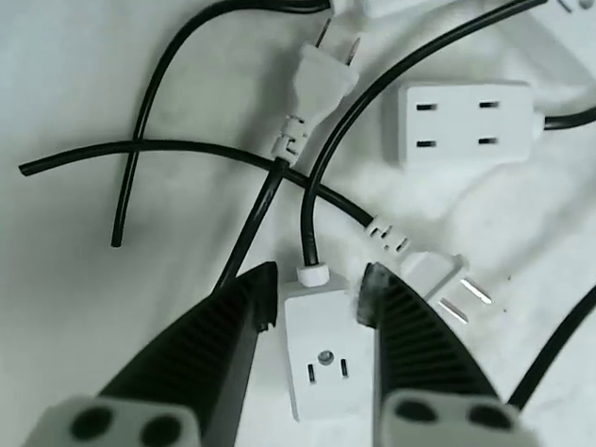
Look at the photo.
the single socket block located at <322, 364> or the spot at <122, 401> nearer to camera The spot at <122, 401>.
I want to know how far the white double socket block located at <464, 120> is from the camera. Approximately 15.2 centimetres.
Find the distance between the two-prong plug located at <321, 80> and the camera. Somewhere near 15.5 centimetres.
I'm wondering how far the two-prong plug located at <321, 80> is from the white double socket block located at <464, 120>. I'd say 5.3 centimetres.
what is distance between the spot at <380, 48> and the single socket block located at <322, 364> About 12.7 centimetres, straight-line.
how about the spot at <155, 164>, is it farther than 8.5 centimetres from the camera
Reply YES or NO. YES.
